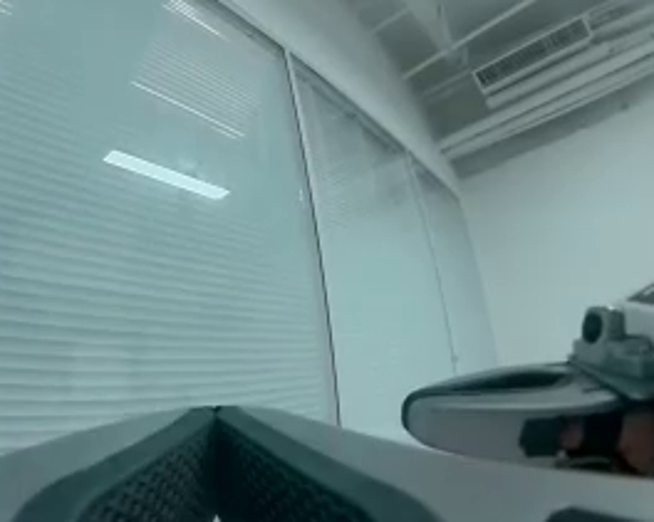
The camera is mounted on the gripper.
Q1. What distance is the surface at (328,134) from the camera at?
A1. roughly 141.6 centimetres

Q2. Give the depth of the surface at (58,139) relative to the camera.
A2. roughly 52.4 centimetres

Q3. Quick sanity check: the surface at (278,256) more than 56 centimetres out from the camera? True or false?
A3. true

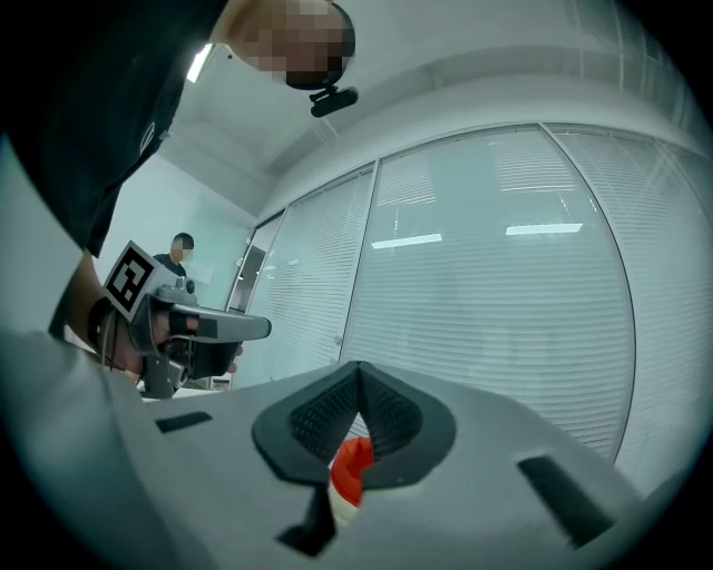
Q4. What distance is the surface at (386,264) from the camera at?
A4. roughly 75.5 centimetres

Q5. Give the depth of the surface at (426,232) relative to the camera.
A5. roughly 70.1 centimetres

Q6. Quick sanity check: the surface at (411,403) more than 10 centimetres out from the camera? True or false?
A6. false

